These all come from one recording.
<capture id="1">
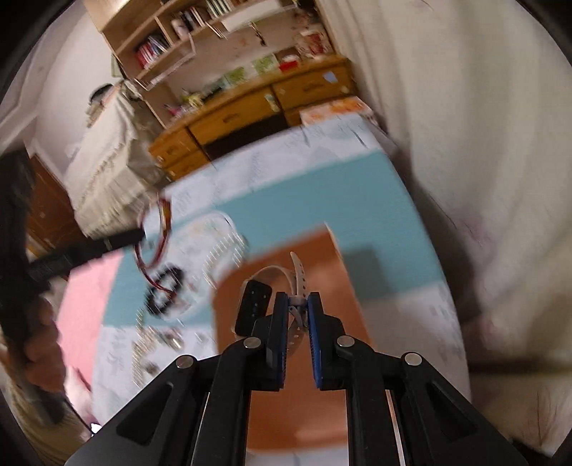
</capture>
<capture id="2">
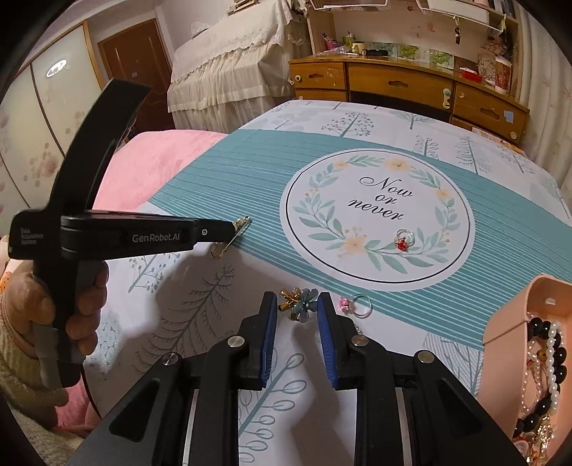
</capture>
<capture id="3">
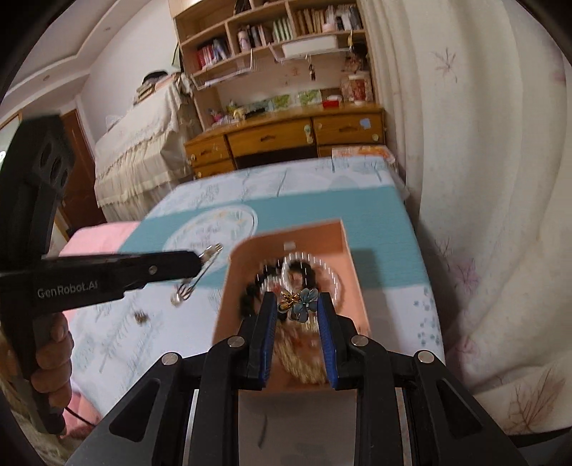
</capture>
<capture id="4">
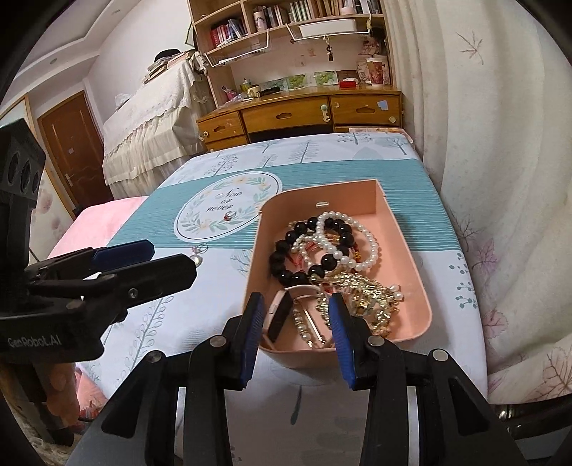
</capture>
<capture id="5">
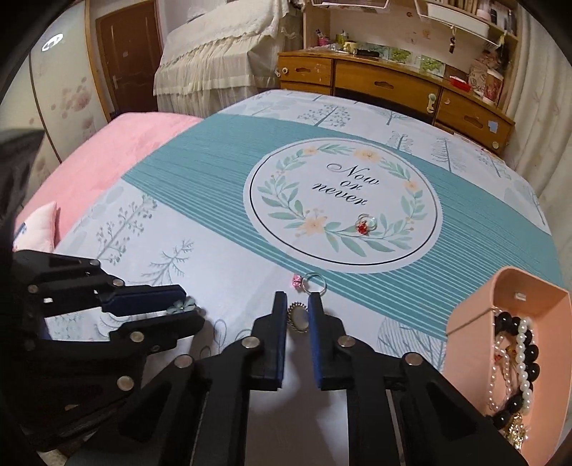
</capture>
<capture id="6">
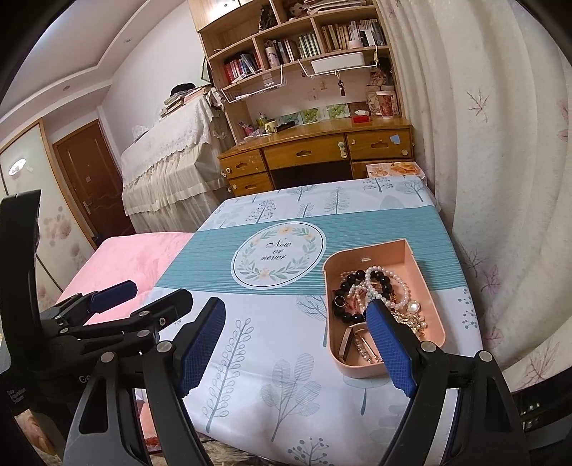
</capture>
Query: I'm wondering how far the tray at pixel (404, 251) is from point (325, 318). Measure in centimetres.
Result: about 16 cm
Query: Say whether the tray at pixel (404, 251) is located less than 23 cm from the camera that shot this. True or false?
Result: false
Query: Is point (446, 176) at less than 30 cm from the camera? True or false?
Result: false
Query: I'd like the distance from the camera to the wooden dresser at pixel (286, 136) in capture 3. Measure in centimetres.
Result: about 105 cm
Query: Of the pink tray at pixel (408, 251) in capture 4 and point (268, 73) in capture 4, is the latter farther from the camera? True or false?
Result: true
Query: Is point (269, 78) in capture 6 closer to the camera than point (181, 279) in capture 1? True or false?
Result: false
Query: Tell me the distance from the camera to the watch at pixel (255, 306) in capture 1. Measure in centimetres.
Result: about 14 cm
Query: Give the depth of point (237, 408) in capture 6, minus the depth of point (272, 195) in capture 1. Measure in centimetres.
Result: -13 cm
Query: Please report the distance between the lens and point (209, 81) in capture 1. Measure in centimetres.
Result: about 115 cm
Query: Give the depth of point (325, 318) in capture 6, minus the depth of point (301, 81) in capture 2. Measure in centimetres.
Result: -65 cm
